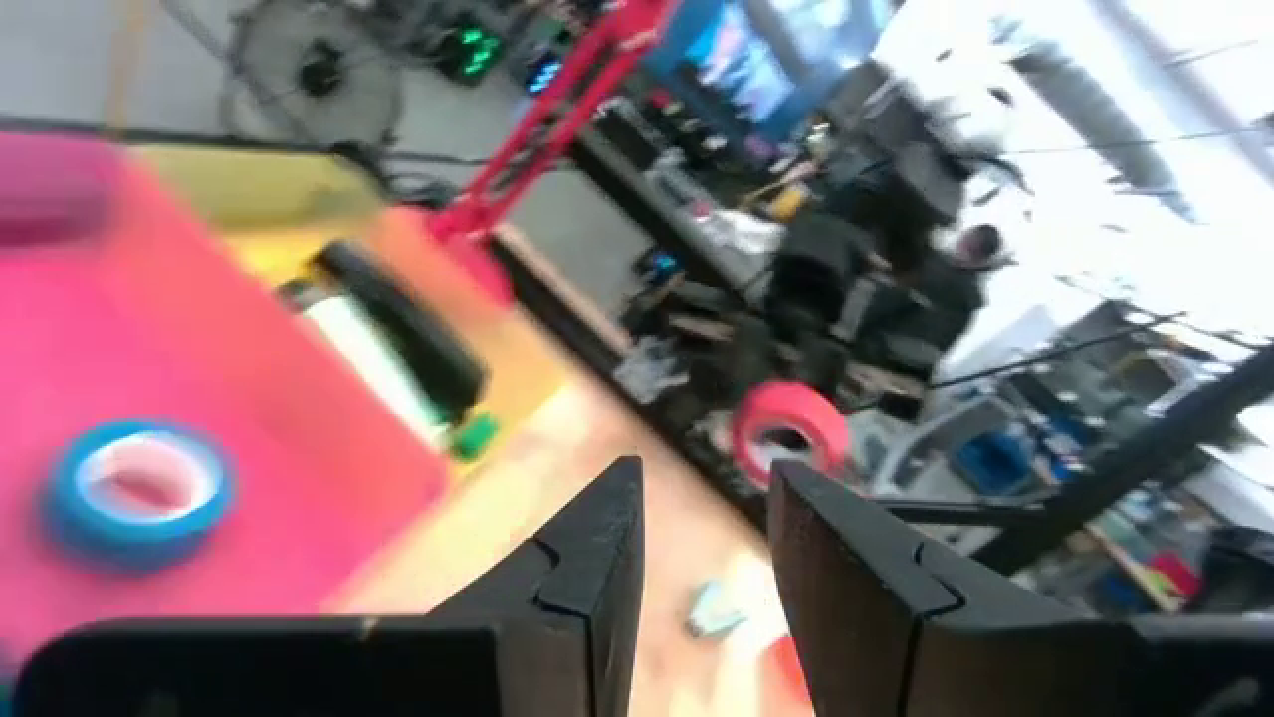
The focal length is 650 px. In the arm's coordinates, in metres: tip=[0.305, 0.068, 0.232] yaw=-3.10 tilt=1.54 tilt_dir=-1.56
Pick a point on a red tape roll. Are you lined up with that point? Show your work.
Red tape roll: pixel (785, 407)
Going straight down, the gripper lands: below the image
Offset right in the image ~ 0.121 m
Offset up in the image ~ 0.238 m
Image right, in the arm's axes = (cos(yaw), sin(yaw)) = (cos(-3.10), sin(-3.10)) = (-0.999, -0.042)
Image up, in the arm's axes = (-sin(yaw), cos(yaw)) = (0.042, -0.999)
Move = offset right * image right + offset up * image up = 0.121 * (-0.999, -0.042) + 0.238 * (0.042, -0.999) = (-0.111, -0.243) m
Goal = tip + move = (0.305, 0.068) + (-0.111, -0.243) = (0.194, -0.175) m
Length of the move = sqrt((-0.111)**2 + (-0.243)**2) = 0.267 m
Lined up (within 0.02 m)? 0.267 >= 0.02, so no
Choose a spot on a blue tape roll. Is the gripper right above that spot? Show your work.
Blue tape roll: pixel (134, 534)
Going straight down, the gripper lands: below the image
Offset right in the image ~ -0.094 m
Offset up in the image ~ 0.112 m
Image right, in the arm's axes = (cos(yaw), sin(yaw)) = (cos(-3.10), sin(-3.10)) = (-0.999, -0.042)
Image up, in the arm's axes = (-sin(yaw), cos(yaw)) = (0.042, -0.999)
Move = offset right * image right + offset up * image up = -0.094 * (-0.999, -0.042) + 0.112 * (0.042, -0.999) = (0.099, -0.108) m
Goal = tip + move = (0.305, 0.068) + (0.099, -0.108) = (0.404, -0.040) m
Length of the move = sqrt(0.099**2 + (-0.108)**2) = 0.147 m
Lined up (within 0.02 m)? 0.147 >= 0.02, so no
